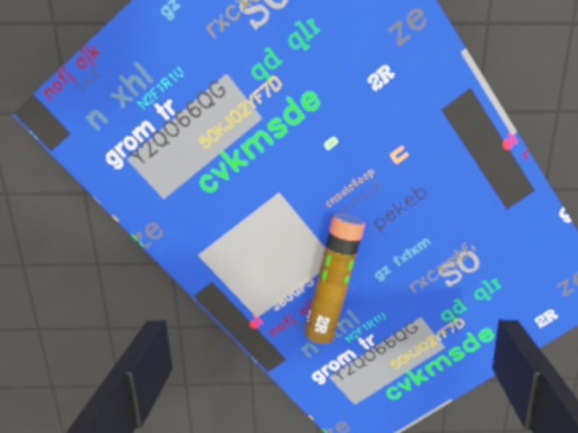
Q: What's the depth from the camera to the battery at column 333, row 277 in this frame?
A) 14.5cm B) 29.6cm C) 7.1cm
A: A) 14.5cm
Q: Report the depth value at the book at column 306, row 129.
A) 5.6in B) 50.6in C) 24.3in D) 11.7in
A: A) 5.6in
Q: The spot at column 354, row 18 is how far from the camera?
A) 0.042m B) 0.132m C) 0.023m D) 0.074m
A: B) 0.132m
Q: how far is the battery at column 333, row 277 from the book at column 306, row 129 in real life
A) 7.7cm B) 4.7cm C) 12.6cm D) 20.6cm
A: B) 4.7cm
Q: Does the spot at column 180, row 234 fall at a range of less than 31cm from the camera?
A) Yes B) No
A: A) Yes
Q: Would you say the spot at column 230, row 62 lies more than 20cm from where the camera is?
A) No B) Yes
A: A) No
